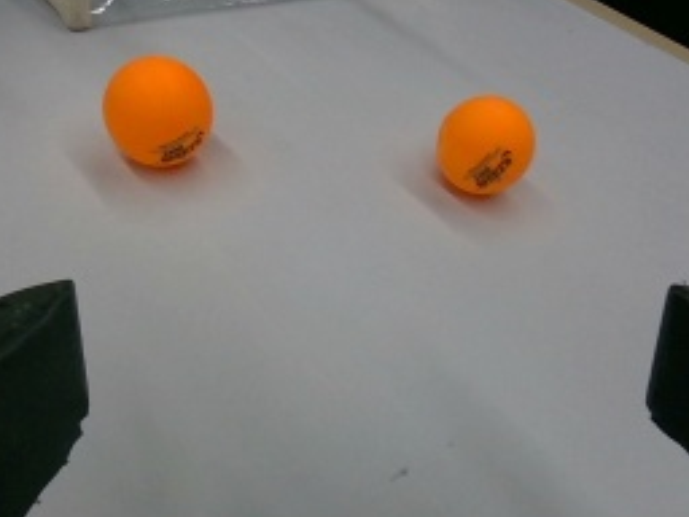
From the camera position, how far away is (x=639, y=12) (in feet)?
5.490

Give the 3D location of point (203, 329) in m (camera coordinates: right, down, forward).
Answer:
(-0.044, 0.022, 0.180)

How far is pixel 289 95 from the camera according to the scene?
0.284 metres

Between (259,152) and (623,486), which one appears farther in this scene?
(259,152)

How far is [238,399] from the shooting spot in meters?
0.166

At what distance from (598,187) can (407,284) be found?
0.415ft

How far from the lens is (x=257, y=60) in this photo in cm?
30.1

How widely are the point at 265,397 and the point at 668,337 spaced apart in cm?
11.1

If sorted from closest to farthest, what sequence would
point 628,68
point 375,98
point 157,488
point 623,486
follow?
1. point 157,488
2. point 623,486
3. point 375,98
4. point 628,68

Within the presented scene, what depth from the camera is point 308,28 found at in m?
0.338

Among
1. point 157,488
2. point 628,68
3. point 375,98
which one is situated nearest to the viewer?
point 157,488

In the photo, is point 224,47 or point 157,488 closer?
point 157,488

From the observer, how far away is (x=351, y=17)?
359 mm

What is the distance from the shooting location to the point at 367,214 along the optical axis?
23.4 cm

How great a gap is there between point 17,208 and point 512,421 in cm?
17.9

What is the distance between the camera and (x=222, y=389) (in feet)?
0.548

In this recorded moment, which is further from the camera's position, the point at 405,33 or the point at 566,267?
the point at 405,33

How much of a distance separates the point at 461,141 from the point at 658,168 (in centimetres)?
13.1

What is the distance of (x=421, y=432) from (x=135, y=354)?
8.7 centimetres

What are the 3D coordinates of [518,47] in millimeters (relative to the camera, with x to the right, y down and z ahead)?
(109, -134, 377)

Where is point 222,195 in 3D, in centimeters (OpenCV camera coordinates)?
(-4.7, -2.4, 22.5)

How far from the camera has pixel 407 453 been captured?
0.543ft

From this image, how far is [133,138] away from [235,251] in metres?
0.055
